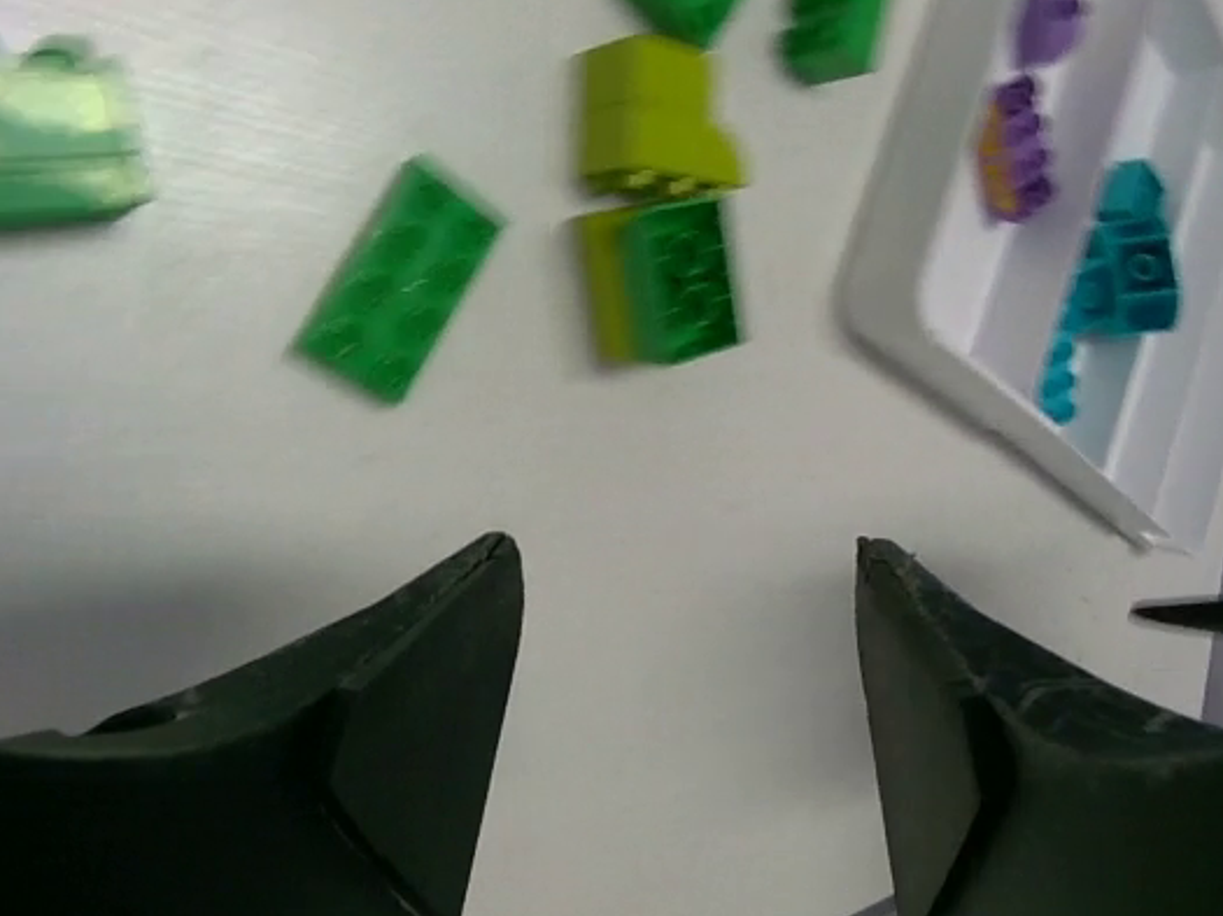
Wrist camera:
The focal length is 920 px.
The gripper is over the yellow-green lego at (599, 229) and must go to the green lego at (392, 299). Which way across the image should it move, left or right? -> left
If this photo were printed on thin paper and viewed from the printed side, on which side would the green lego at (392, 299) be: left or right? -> left
